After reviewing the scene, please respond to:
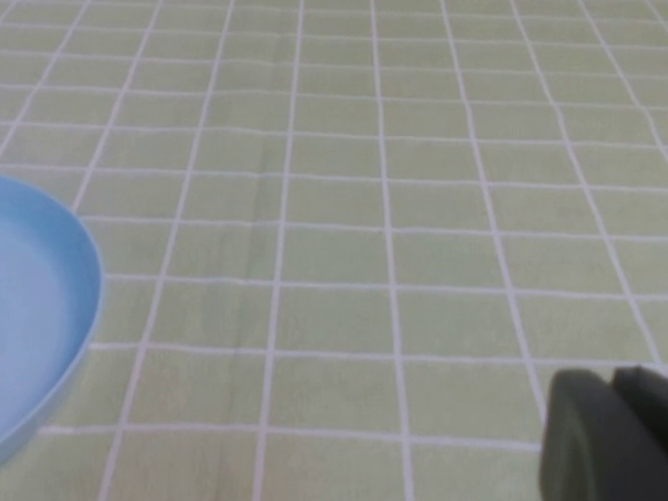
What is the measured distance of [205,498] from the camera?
0.264 meters

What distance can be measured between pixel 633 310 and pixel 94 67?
0.344m

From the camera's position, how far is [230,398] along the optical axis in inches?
11.76

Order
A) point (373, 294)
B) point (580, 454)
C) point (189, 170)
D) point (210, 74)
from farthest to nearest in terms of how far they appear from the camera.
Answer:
point (210, 74), point (189, 170), point (373, 294), point (580, 454)

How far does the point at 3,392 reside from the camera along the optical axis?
29.2cm

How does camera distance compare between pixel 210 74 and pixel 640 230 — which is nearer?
pixel 640 230

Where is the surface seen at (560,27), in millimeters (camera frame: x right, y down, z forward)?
(155, -152, 572)

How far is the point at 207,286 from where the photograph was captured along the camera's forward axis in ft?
1.141

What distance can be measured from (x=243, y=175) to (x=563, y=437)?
322mm

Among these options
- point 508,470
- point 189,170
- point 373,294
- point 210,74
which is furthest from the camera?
point 210,74

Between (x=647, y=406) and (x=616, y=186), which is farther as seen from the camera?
(x=616, y=186)

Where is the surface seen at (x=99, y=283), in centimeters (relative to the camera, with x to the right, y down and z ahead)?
(-9.5, 1.4, 32.6)

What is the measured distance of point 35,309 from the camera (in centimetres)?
32.7

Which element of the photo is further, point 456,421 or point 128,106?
point 128,106

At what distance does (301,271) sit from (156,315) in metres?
0.067

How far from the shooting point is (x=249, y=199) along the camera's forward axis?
0.399 metres

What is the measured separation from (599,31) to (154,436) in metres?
0.431

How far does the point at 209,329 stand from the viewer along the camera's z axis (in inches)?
12.86

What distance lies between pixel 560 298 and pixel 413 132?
14.6 centimetres

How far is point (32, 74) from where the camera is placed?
1.620 feet

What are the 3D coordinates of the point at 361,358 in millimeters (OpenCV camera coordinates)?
(11, 43, 317)

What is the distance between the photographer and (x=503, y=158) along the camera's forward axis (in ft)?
1.436

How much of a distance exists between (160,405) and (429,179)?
0.631 feet
